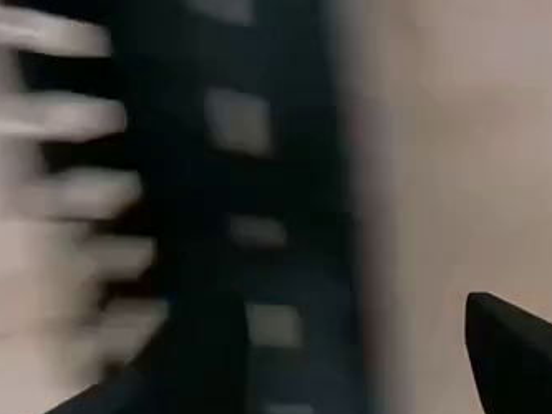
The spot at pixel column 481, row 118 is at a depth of 0.113 meters.
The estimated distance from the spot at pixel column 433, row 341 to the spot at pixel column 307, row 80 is 0.069 meters.
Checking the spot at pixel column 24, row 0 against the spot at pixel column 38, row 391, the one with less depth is the spot at pixel column 24, row 0.
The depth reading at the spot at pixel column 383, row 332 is 0.130 meters.
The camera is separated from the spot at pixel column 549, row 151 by 0.113 meters.
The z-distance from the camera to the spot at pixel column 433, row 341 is 0.128 meters.
